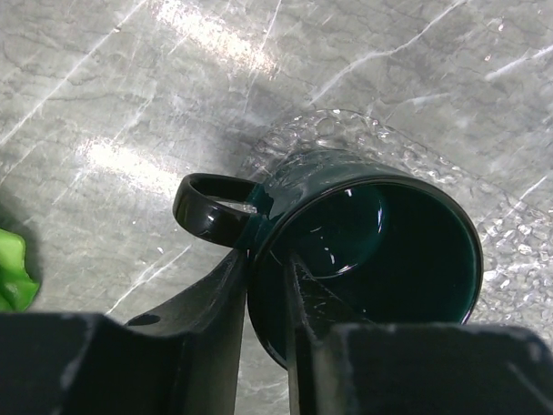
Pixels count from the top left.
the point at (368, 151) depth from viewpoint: 21 centimetres
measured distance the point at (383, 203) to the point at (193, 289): 13 centimetres
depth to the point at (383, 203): 20 centimetres
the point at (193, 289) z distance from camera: 10 centimetres
